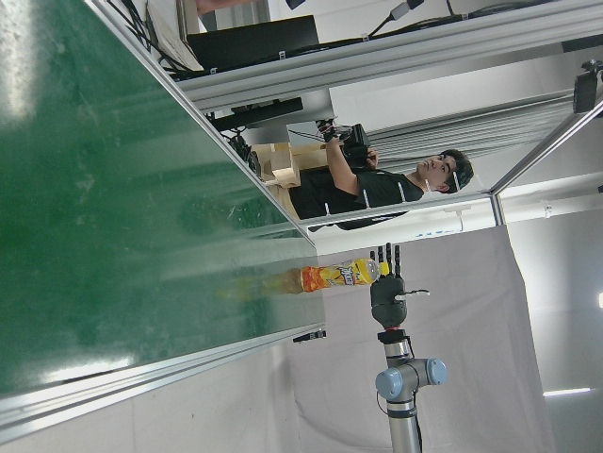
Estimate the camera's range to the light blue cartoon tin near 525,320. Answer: I can't see the light blue cartoon tin here.
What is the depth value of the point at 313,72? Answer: 0.67 m.
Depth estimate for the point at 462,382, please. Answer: 1.61 m.
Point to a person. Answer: 377,189
